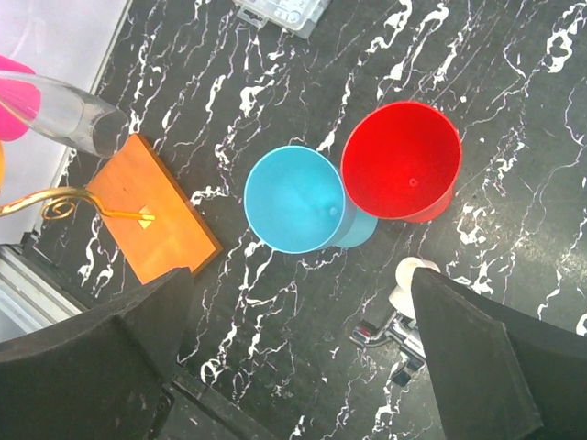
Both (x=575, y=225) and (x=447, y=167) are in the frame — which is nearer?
(x=447, y=167)

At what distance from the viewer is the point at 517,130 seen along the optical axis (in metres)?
0.397

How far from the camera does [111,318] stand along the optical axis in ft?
0.304

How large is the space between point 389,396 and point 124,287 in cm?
39.0

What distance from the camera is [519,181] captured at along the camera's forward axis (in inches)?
15.48

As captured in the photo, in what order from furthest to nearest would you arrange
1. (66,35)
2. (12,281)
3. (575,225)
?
(12,281) > (66,35) > (575,225)

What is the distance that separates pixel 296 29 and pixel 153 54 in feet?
0.775

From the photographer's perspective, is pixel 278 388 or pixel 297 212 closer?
pixel 297 212

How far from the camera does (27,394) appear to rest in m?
0.062

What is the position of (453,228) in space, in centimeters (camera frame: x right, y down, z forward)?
(16.9, 0.9, 41.4)

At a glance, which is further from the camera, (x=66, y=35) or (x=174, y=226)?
(x=66, y=35)

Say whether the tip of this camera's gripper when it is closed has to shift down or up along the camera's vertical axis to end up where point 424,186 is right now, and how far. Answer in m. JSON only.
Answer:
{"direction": "up", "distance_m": 0.053}

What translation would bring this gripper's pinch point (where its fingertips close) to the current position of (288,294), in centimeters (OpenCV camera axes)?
(-0.9, 7.0, 33.1)

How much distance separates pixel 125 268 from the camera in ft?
1.893

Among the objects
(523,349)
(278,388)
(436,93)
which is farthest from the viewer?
(278,388)

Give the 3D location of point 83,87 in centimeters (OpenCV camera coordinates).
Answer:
(-32.7, -20.7, 62.9)

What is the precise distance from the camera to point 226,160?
1.717 ft

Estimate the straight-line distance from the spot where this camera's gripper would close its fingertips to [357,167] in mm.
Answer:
179

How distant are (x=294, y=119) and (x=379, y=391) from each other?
332mm

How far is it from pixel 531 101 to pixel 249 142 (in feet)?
1.054

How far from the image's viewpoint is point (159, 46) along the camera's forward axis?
57.7 centimetres

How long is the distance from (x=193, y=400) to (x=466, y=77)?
51.3 centimetres

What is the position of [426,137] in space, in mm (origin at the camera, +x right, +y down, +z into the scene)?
(106, -65, 314)

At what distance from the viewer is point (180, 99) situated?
0.557 m

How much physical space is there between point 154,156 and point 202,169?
0.072 meters

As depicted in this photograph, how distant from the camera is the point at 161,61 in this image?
0.574 metres

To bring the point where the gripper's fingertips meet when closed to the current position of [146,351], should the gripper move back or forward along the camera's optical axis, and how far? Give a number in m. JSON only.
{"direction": "back", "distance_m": 0.042}
